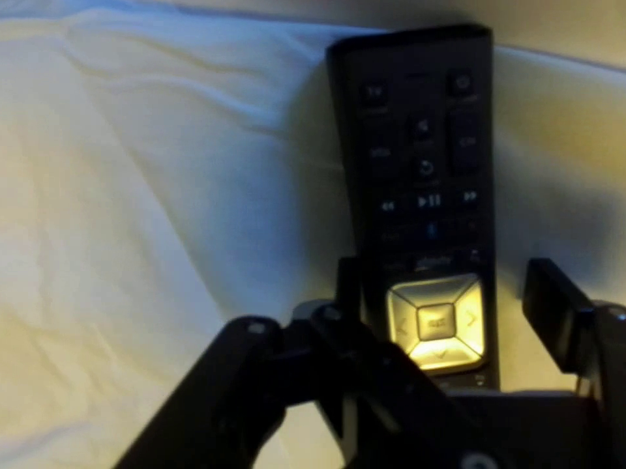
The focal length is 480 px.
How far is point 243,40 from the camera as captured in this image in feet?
0.517

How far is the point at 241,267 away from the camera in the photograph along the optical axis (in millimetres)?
172

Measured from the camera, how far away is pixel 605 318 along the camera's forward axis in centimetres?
11.5

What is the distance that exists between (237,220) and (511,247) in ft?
0.309

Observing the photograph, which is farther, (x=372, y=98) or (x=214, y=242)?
(x=214, y=242)

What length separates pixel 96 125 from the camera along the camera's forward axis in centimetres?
16.6

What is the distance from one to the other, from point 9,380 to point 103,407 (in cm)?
3.5

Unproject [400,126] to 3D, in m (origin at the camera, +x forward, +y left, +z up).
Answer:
(0.132, -0.024, 0.030)

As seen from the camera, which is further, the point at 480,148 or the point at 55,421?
the point at 55,421

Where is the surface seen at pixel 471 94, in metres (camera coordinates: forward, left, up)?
(0.129, -0.044, 0.039)

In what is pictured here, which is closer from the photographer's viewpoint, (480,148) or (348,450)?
(348,450)

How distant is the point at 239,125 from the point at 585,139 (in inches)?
4.37

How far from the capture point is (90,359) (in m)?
0.183

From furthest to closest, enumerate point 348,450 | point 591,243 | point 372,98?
point 591,243 → point 372,98 → point 348,450

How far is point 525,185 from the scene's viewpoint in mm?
151

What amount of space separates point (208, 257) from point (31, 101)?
7.6 centimetres

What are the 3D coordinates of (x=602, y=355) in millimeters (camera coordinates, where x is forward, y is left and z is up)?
(92, -59, -25)

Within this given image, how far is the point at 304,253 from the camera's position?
0.168 metres

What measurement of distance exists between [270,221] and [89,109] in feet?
0.227

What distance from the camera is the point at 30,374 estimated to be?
18.6 cm

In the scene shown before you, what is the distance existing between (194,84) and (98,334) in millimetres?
96

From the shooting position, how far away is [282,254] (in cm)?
16.9

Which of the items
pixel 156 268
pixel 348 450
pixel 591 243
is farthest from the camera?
pixel 156 268
